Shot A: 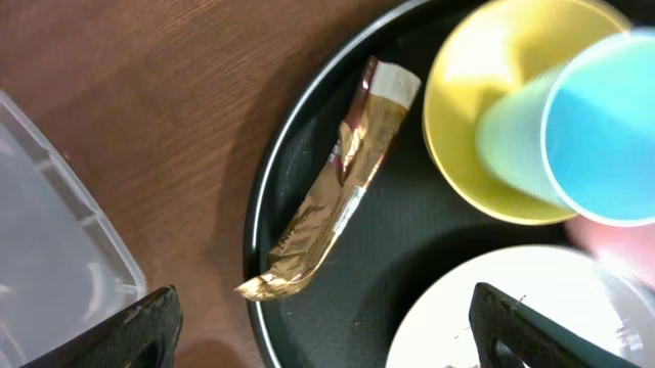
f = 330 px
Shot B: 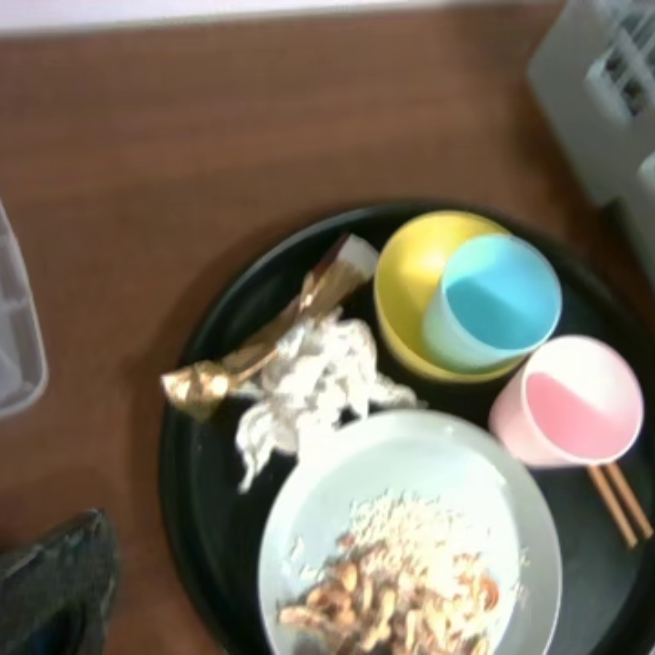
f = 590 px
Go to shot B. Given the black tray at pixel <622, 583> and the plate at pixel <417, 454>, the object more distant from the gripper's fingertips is the black tray.
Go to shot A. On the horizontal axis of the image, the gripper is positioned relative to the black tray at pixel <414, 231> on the left.
